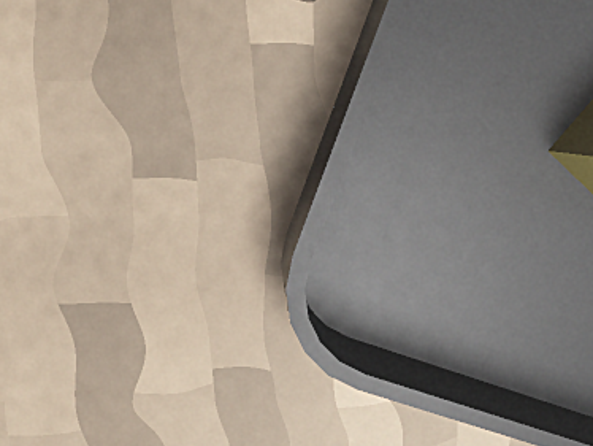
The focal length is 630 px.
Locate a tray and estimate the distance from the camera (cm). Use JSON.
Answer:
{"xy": [520, 246], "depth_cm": 27.4}

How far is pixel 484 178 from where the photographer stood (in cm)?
26.8

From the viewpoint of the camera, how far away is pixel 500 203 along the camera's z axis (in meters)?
0.271

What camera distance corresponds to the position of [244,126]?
26.1 centimetres

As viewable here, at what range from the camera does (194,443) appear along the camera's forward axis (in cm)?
28.3

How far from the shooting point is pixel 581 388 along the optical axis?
28.8cm

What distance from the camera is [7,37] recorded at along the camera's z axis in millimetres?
251

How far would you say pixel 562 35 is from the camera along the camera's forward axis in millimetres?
260

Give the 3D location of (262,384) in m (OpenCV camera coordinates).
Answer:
(-0.015, 0.073, 0.280)

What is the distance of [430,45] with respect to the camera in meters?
0.258
